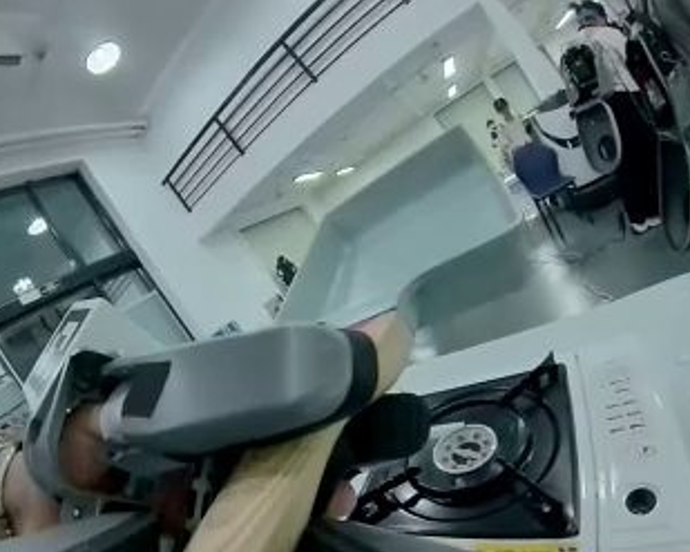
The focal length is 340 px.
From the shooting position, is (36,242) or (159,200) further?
(159,200)

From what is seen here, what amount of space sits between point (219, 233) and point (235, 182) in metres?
1.380

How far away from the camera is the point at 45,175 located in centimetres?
400.2

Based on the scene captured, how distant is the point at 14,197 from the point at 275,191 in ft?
14.189

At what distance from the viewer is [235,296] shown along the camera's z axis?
18.859 ft

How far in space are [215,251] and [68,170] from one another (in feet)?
9.664

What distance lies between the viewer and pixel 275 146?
4.785 metres

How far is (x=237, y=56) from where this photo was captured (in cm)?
456.9

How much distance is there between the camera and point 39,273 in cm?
338.6

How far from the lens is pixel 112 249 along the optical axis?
14.992ft

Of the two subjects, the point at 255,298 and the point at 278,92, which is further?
the point at 255,298

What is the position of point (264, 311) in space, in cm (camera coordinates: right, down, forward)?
(-146.7, 64.3, 616.8)

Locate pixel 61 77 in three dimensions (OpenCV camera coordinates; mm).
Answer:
(-3728, -3173, 3565)

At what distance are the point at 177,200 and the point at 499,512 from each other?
6510 mm

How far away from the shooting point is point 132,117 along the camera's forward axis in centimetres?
528.7

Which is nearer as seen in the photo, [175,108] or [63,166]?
[63,166]

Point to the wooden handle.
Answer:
[233, 544]

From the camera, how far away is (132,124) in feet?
17.002
